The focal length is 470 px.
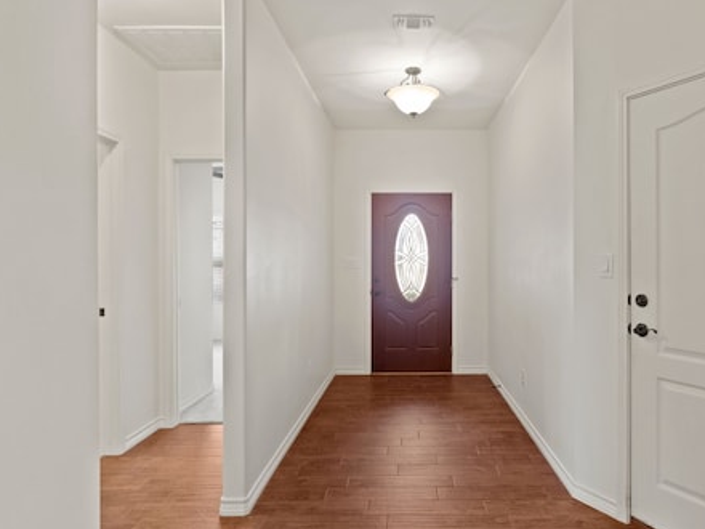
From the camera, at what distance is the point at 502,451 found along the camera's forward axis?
3.13 meters

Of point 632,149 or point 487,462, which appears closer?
point 632,149

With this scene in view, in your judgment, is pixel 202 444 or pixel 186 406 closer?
pixel 202 444

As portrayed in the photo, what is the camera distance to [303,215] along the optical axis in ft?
13.3

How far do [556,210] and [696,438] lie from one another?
4.72ft

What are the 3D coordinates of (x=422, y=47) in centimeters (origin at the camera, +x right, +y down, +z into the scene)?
(51, -156, 336)

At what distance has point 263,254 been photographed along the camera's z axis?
9.52 feet

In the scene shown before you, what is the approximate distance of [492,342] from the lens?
5139mm

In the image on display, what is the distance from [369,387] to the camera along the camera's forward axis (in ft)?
16.2

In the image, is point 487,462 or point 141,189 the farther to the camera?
point 141,189

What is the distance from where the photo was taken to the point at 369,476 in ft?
9.38

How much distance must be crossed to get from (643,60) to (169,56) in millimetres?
3205

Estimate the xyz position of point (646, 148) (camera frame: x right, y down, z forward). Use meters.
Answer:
(1.42, -0.56, 2.12)

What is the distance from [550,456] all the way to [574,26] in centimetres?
259

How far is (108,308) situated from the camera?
3.46m

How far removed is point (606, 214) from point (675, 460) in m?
1.22

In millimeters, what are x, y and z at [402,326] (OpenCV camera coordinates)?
(605, 713, 5472)

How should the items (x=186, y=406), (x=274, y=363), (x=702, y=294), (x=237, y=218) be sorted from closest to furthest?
1. (x=702, y=294)
2. (x=237, y=218)
3. (x=274, y=363)
4. (x=186, y=406)

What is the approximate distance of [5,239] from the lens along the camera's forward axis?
37.1 inches

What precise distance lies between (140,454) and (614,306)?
3.16 m

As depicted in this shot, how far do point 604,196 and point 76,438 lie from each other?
237cm

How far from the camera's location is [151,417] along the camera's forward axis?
3848 millimetres

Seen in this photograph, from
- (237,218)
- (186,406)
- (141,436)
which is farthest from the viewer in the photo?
(186,406)
